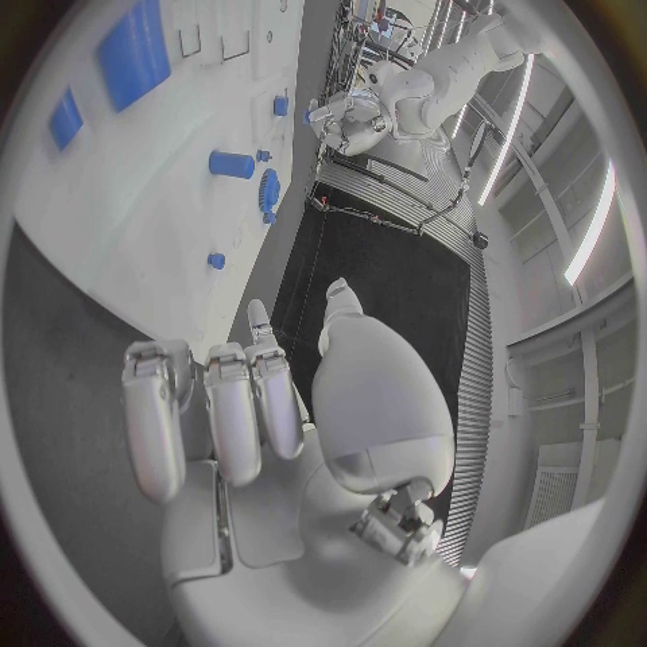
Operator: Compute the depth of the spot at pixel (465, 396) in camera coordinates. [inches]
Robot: Looks like 39.8in.
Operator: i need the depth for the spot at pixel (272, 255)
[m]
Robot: About 0.445m from the camera.
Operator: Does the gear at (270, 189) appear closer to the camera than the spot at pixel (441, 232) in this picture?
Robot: Yes
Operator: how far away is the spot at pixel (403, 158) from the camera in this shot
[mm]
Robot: Roughly 566mm from the viewpoint.
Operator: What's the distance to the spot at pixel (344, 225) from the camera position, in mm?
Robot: Its depth is about 1053mm.
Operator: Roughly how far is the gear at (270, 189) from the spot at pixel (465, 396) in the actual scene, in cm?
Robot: Estimated: 148.4cm.
